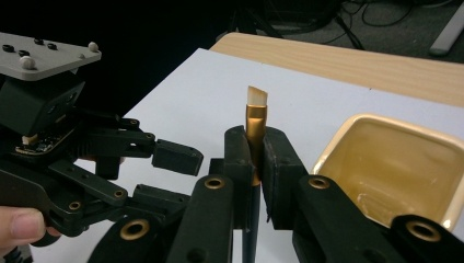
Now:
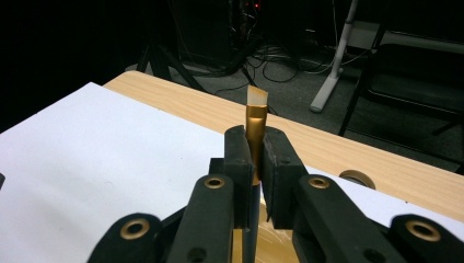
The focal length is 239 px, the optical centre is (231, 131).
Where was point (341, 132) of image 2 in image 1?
out of view
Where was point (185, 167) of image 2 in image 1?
[296, 112]
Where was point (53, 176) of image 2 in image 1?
[186, 126]
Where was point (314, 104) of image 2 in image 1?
[436, 46]
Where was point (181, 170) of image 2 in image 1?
[292, 115]
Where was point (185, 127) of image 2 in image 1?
[291, 76]
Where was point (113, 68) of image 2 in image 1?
[207, 38]
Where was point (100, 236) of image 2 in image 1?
hidden
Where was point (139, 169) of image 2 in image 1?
hidden
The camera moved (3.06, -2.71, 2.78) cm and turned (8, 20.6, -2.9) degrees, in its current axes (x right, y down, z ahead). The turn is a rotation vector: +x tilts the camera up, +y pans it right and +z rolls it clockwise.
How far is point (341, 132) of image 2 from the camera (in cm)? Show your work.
In image 1: out of view, so can't triangulate
Depth by eye ≈ 102.2 cm
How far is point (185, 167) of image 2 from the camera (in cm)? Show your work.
In image 1: (296, 112)
Lens distortion: small
With the camera's turn undone = (296, 112) rotated by (-8, -20.6, 2.9) degrees = (208, 147)
Parallax in x = 208 − 185 = 23 px
Pixels from centre = 208 − 231 = -23 px
Depth = (focal length × move right − pixels from centre × move ahead) ÷ parallax = (239 × 3.06 − (-23) × 2.78) ÷ 23 = (731.34 − (-63.94)) ÷ 23 = 795.28 ÷ 23 = 34.6 cm
